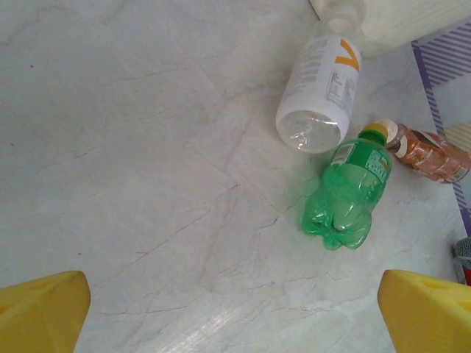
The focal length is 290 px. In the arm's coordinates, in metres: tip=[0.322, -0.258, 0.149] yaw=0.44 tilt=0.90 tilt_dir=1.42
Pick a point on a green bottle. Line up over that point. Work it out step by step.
Green bottle: pixel (346, 195)
Going straight down, the gripper lands at: (124, 268)
Error right in the image ≈ 0.176 m
Error up in the image ≈ 0.059 m
Image right, in the arm's axes = (cos(yaw), sin(yaw)) = (cos(0.44), sin(0.44)) = (0.905, 0.426)
Image up, in the arm's axes = (-sin(yaw), cos(yaw)) = (-0.426, 0.905)
Move = error right * image right + error up * image up = 0.176 * (0.905, 0.426) + 0.059 * (-0.426, 0.905) = (0.134, 0.128) m
Goal = tip + move = (0.322, -0.258) + (0.134, 0.128) = (0.456, -0.130) m
Length of the move = sqrt(0.134^2 + 0.128^2) = 0.185 m
Lined up to begin with (within 0.02 m)? 0.185 >= 0.02, so no
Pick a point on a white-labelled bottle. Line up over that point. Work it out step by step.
White-labelled bottle: pixel (321, 81)
Going straight down, the gripper lands at: (124, 268)
Error right in the image ≈ 0.135 m
Error up in the image ≈ 0.153 m
Image right, in the arm's axes = (cos(yaw), sin(yaw)) = (cos(0.44), sin(0.44)) = (0.905, 0.426)
Image up, in the arm's axes = (-sin(yaw), cos(yaw)) = (-0.426, 0.905)
Move = error right * image right + error up * image up = 0.135 * (0.905, 0.426) + 0.153 * (-0.426, 0.905) = (0.057, 0.196) m
Goal = tip + move = (0.322, -0.258) + (0.057, 0.196) = (0.379, -0.062) m
Length of the move = sqrt(0.057^2 + 0.196^2) = 0.204 m
Lined up to begin with (within 0.02 m)? 0.204 >= 0.02, so no
